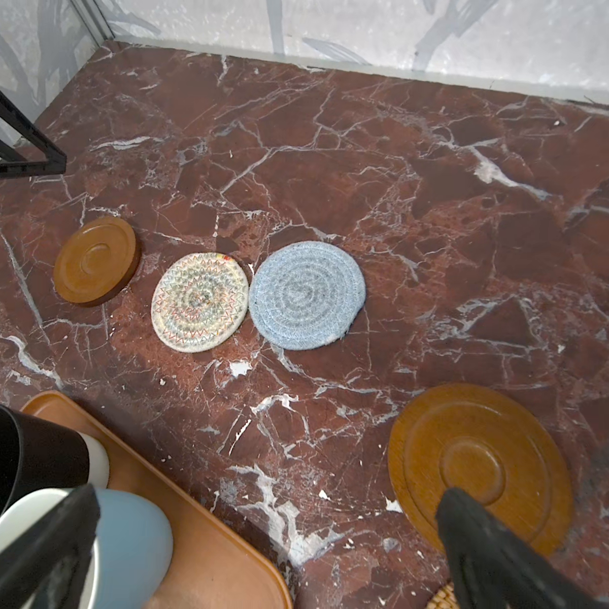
Check whether the tray at pixel (219,576) sits less than 50 cm away from the jaw tips.
1) No
2) Yes

2)

Q: lateral offset of the wooden coaster at pixel (466,438) from the end effector's fingertips.
1) left by 14.7 cm
2) right by 14.7 cm

2)

What distance is the wooden coaster at pixel (466,438) from the camera at?
1) 53.2 cm
2) 11.1 cm
3) 116.4 cm
4) 24.4 cm

4)

